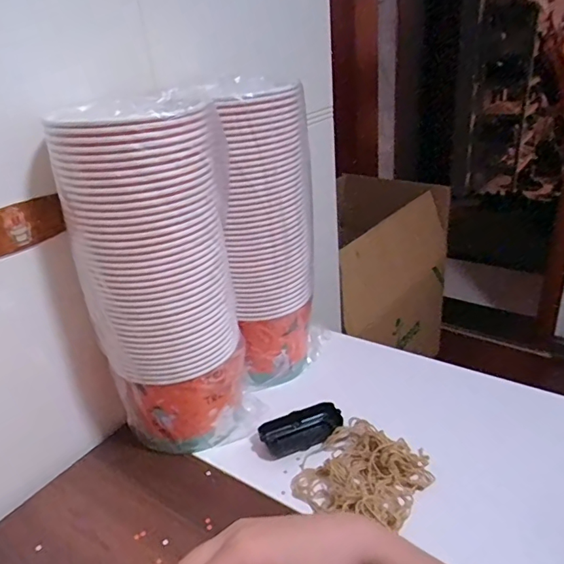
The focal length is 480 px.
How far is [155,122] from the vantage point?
1.430ft

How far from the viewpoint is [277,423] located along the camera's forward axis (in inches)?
25.14

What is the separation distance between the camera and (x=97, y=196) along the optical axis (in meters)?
0.463

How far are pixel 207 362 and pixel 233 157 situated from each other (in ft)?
0.795

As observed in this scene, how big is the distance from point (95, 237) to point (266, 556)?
34.1 cm

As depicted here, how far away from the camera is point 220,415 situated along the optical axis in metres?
0.628

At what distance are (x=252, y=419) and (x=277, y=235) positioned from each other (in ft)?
0.854

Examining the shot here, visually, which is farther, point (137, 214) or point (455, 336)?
point (455, 336)

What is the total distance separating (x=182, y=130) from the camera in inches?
17.76

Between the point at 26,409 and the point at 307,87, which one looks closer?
the point at 26,409

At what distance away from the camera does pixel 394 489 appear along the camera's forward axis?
1.808 feet

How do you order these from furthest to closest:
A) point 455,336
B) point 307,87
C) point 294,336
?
point 455,336 → point 307,87 → point 294,336

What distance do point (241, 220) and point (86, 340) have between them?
0.265 m

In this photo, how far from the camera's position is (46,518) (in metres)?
0.567

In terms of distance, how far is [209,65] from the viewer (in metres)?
1.104

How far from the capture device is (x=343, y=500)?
1.727 feet

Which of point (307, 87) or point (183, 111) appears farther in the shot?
point (307, 87)

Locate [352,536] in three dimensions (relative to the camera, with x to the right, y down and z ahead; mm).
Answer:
(45, 160, 301)

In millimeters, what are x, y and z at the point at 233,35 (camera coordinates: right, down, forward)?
(-105, -537, 1044)

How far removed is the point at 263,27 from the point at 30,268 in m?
0.713

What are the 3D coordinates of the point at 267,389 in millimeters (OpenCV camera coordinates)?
(-22, 164, 732)

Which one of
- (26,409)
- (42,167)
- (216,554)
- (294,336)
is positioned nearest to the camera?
(216,554)

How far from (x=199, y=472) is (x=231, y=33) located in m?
0.897
